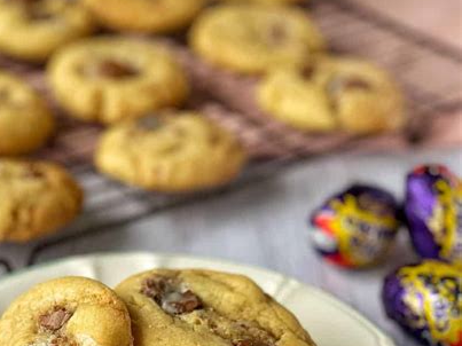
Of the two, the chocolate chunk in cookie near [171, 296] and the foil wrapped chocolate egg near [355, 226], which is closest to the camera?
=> chocolate chunk in cookie
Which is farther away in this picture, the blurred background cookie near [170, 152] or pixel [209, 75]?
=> pixel [209, 75]
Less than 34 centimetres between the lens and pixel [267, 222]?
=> no
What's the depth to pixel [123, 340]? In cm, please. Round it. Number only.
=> 56
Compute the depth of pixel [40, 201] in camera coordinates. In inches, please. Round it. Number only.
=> 30
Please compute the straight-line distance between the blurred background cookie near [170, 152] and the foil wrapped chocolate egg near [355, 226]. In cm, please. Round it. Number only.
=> 13
